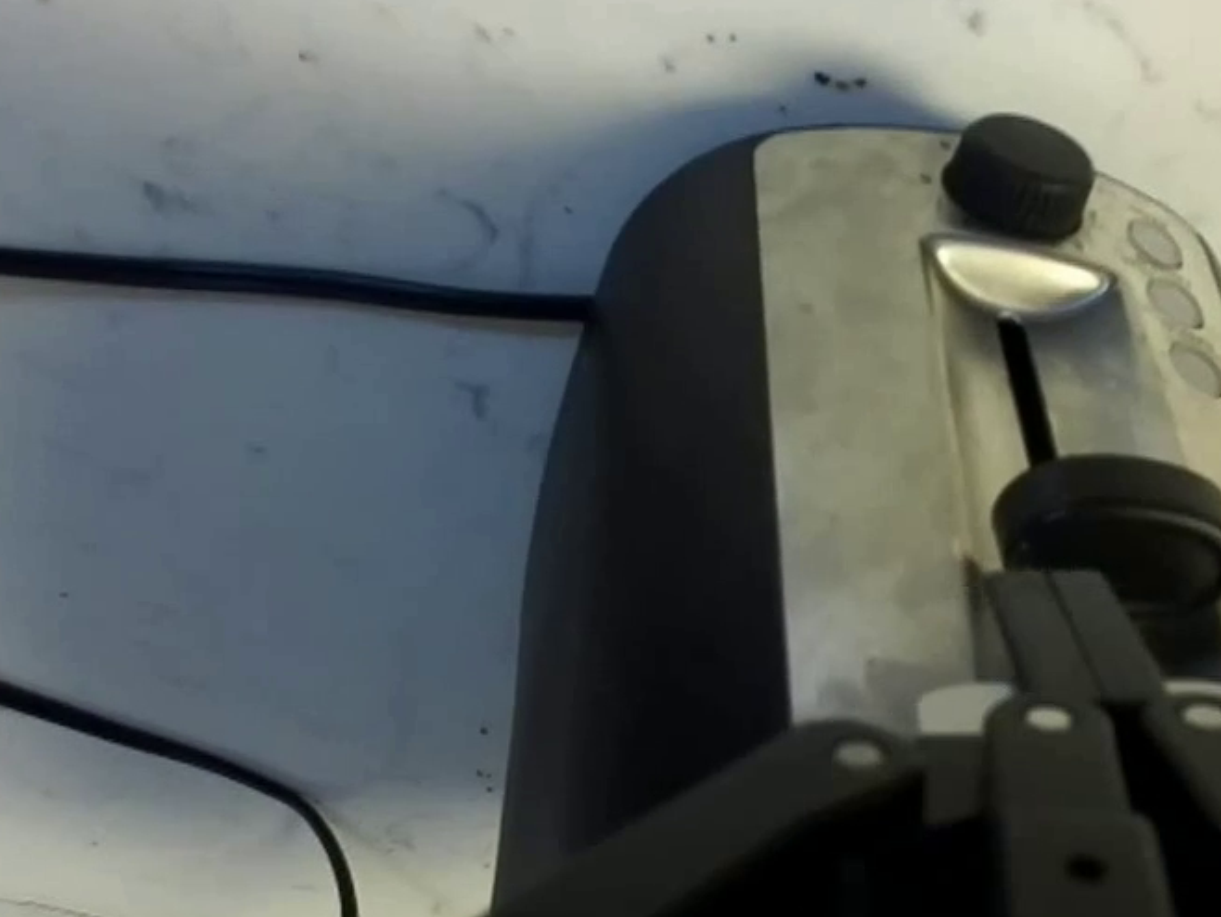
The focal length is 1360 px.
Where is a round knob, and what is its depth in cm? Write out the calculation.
Pixel: (1023, 175)
Opposite edges: (951, 156), (1087, 199)
Size in pixels = sqrt((1087 - 951)^2 + (199 - 156)^2) = 143 px
Physical size: about 2.7 cm
Distance = focal length * physical size / size in pixels = 1360 * 2.7 / 143 = 25.7 cm
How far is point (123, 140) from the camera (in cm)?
29.6
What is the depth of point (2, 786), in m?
0.457
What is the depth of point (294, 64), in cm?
28.5
